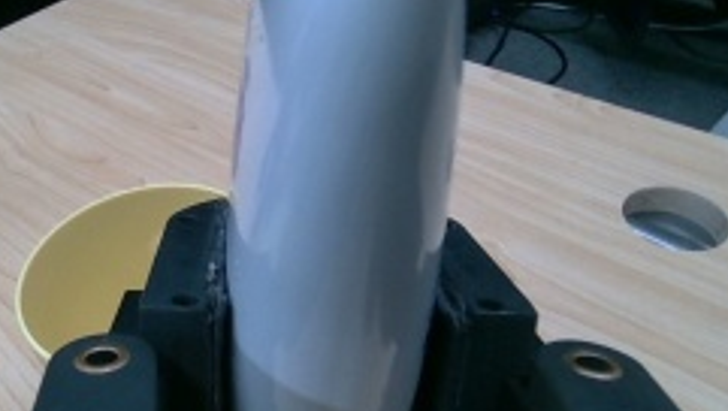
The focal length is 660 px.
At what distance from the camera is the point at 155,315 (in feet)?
0.237

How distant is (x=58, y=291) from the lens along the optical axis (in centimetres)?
21.7

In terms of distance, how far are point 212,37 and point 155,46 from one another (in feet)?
0.157

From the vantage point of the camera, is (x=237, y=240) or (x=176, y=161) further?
(x=176, y=161)

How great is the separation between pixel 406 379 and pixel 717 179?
36.9 cm

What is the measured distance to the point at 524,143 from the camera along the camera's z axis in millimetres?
421

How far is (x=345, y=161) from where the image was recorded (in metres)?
0.065

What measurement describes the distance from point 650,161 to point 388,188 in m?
0.378

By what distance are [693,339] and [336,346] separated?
285 millimetres

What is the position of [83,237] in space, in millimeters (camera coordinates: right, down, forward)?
(-101, 11, 225)

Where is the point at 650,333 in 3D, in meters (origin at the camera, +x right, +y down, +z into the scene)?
(0.126, 0.058, 0.314)

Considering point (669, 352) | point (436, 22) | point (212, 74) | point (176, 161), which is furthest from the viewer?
point (212, 74)

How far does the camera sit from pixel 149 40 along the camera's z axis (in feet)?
1.754

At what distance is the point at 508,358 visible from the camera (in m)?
0.079

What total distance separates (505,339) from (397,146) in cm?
2.8

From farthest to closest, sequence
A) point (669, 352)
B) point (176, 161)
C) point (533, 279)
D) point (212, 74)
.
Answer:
point (212, 74) → point (176, 161) → point (533, 279) → point (669, 352)

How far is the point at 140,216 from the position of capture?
23.7 cm

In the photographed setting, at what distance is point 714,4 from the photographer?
76.68 inches

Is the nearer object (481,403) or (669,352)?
(481,403)

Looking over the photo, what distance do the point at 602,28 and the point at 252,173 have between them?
199.4 cm

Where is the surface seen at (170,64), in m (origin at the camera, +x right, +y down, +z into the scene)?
(-0.152, -0.111, 0.505)

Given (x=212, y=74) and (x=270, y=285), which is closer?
(x=270, y=285)

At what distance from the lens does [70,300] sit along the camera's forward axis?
22.3 centimetres
